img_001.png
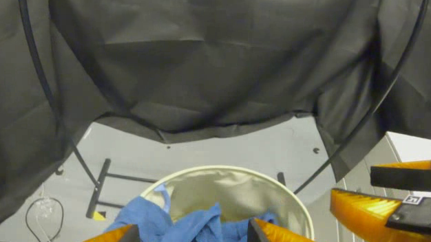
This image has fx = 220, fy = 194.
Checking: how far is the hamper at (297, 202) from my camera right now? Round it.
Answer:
Looks like 42 cm.
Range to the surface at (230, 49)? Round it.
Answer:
85 cm from the camera.
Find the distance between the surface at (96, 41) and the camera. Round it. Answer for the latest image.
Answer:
Looks like 79 cm.
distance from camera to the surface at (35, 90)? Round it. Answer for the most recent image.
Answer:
It's roughly 69 cm from the lens.
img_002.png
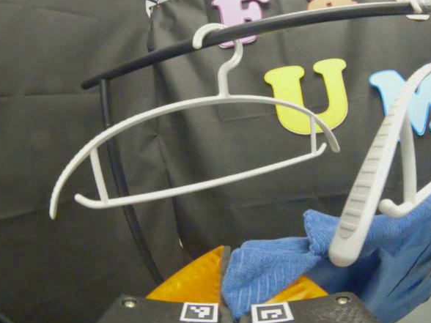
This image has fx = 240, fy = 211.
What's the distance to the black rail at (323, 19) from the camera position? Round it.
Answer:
Approximately 19 cm.
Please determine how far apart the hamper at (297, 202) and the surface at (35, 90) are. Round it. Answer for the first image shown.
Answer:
Straight line: 103 cm.
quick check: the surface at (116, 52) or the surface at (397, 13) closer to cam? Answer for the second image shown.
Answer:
The surface at (397, 13) is closer to the camera.
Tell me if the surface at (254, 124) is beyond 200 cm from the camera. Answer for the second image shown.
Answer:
No.
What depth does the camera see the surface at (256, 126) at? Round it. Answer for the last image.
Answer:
About 89 cm.
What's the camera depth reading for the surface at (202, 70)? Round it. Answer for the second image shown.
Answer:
I'd estimate 98 cm.
